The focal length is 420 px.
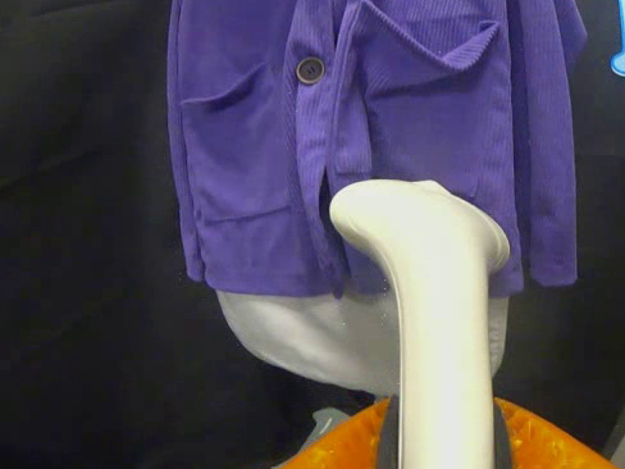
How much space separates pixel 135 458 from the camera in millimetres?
905

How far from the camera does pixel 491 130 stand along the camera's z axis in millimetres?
244

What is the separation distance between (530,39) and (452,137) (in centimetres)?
9.8

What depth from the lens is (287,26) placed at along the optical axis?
297 mm

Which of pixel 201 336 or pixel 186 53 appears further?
pixel 201 336

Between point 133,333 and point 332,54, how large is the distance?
0.892 metres

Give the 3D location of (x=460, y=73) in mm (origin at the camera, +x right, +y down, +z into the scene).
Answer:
(88, -119, 238)

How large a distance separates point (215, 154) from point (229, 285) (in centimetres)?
14.1

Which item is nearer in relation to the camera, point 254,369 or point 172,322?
point 172,322

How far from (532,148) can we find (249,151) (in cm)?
22.8

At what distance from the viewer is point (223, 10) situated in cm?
32.8

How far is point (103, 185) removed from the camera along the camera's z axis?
0.839 metres

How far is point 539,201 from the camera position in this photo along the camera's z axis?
25.6 centimetres

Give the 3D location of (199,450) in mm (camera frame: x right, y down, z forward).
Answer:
(-381, 691, 1036)

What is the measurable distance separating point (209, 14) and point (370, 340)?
14.58 inches

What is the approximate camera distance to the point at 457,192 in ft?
0.871

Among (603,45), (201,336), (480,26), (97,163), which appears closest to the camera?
(480,26)

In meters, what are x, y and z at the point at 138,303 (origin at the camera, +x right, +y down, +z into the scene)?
(-0.423, 0.181, 0.929)

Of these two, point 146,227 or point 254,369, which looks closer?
point 146,227

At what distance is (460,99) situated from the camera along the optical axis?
0.801ft

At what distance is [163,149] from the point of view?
0.920 metres

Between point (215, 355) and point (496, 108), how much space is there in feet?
3.390

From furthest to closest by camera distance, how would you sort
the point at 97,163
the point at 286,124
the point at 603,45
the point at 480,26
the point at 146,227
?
the point at 146,227 → the point at 97,163 → the point at 603,45 → the point at 286,124 → the point at 480,26
